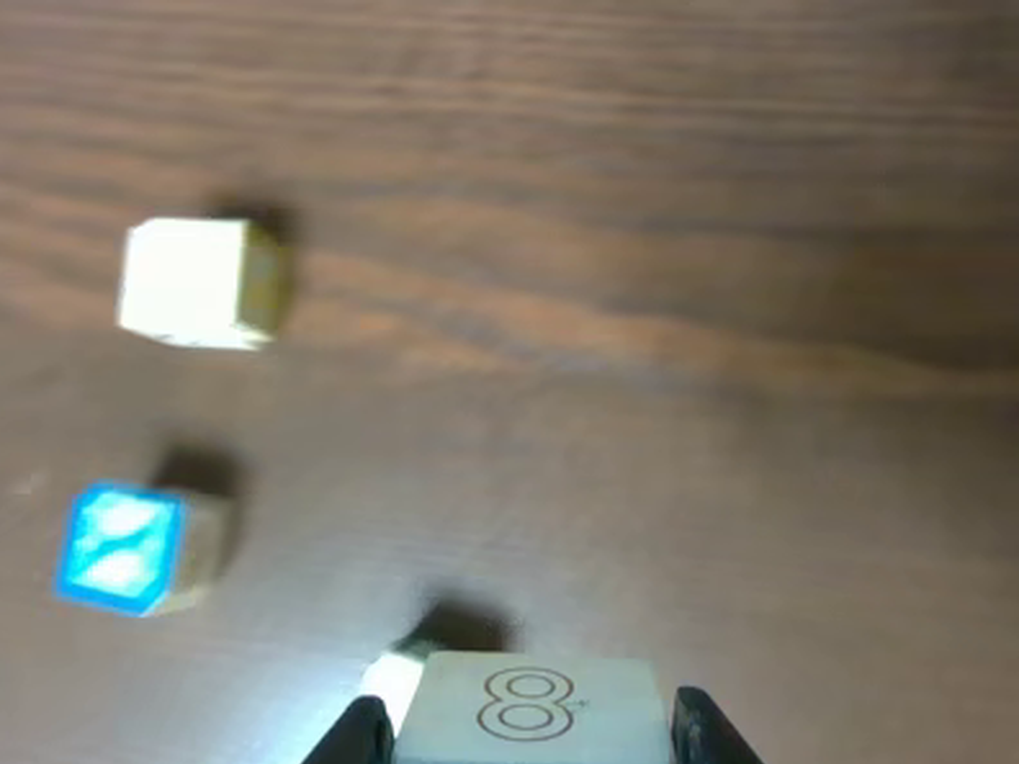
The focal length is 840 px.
Q: If the snail-picture block at (533, 749) were knocked directly away from the cyan-marked block at (145, 544), would it slide toward the left or right edge of the picture?
A: right
Q: Is the x-value of the cyan-marked block at (145, 544) larger than that of the snail-picture block at (533, 749) in the image?
A: no
Q: When painting this scene from back to front, would the snail-picture block at (533, 749) be painted after the cyan-marked block at (145, 544)?
A: yes
